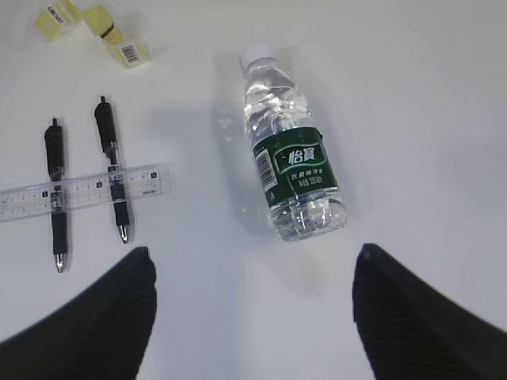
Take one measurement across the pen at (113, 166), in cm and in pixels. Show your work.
Physical size ≈ 13.9 cm
Endpoints: (100, 99), (128, 239)
Size in pixels = √((128 − 100)² + (239 − 99)²) = 143 px
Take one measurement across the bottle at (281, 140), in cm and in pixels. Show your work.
Physical size ≈ 5.7 cm
Endpoints: (251, 149), (318, 130)
Size in pixels = √((318 − 251)² + (149 − 130)²) = 70 px
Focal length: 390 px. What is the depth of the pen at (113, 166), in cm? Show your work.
Depth = focal length × physical size ÷ size in pixels = 390 × 13.9 ÷ 143 = 37.9 cm
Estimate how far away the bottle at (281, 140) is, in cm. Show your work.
Depth = focal length × physical size ÷ size in pixels = 390 × 5.7 ÷ 70 = 31.8 cm
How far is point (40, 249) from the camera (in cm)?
35.3
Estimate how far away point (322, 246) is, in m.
0.341
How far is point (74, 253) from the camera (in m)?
0.350
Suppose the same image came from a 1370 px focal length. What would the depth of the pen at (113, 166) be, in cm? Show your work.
Depth = focal length × physical size ÷ size in pixels = 1370 × 13.9 ÷ 143 = 133.2 cm
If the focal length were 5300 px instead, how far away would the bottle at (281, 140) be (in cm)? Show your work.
Depth = focal length × physical size ÷ size in pixels = 5300 × 5.7 ÷ 70 = 431.6 cm
